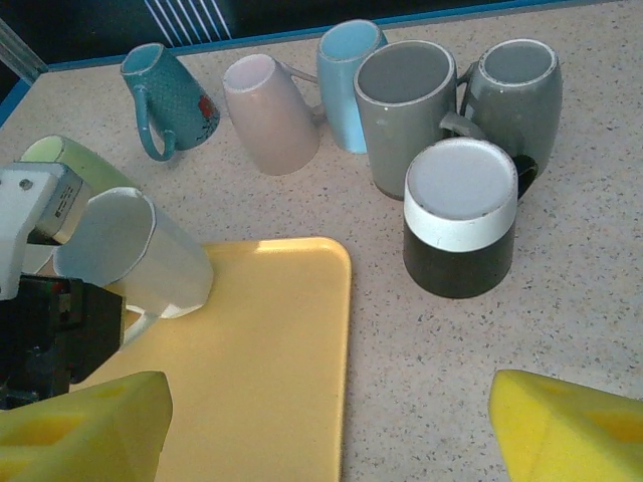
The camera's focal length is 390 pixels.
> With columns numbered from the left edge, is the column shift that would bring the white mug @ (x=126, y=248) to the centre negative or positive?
positive
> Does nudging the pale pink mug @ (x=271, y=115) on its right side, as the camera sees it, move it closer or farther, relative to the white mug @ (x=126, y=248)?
closer
